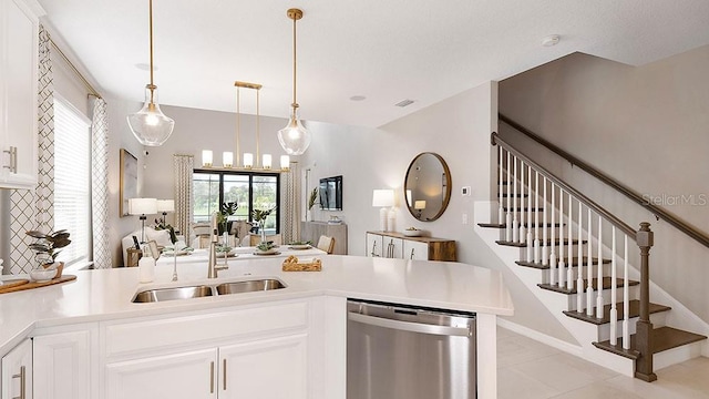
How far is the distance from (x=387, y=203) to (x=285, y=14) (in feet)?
11.1

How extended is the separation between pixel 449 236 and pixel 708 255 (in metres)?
2.36

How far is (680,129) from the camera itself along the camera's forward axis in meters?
3.36

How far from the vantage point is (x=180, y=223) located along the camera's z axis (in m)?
8.82

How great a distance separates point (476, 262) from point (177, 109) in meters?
8.19

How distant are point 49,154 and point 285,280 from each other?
2.04 m

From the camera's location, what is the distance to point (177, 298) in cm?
200

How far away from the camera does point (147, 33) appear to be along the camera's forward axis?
2.87 meters

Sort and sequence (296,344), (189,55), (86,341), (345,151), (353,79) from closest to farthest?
(86,341) → (296,344) → (189,55) → (353,79) → (345,151)

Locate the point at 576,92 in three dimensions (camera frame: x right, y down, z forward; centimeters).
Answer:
(268, -129, 432)

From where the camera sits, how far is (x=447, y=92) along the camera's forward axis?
171 inches

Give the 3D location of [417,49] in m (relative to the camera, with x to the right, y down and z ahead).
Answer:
(0.55, -1.32, 3.15)

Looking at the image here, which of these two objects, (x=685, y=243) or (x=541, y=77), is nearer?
(x=685, y=243)

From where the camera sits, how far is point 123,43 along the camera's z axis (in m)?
3.03

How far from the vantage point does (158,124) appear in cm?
222

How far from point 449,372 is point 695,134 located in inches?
134

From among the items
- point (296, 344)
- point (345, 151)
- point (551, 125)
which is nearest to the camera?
point (296, 344)

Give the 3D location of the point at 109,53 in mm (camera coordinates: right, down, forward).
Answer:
(-2213, -1314, 3221)

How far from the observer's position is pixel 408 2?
243 centimetres

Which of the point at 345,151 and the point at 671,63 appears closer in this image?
the point at 671,63

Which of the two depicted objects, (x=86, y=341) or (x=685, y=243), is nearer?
(x=86, y=341)

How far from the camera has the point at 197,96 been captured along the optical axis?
14.9 ft

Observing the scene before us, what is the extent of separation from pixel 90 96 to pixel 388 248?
4052 mm
